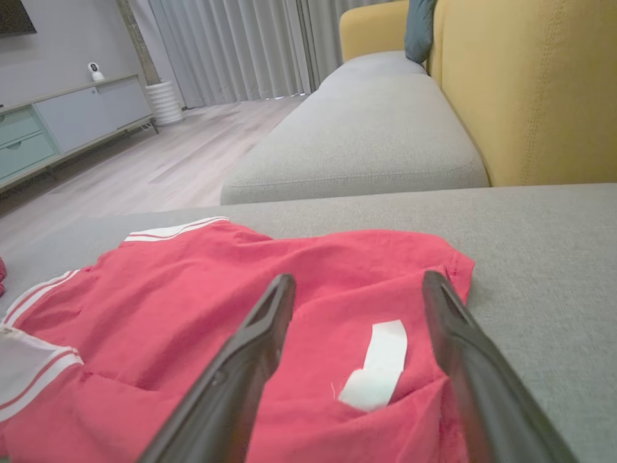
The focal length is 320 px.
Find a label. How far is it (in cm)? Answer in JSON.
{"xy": [380, 360], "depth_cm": 19.3}
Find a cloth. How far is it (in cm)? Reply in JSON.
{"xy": [199, 290], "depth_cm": 28.4}
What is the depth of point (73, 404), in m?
0.201
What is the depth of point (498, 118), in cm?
56.8
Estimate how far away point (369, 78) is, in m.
1.372
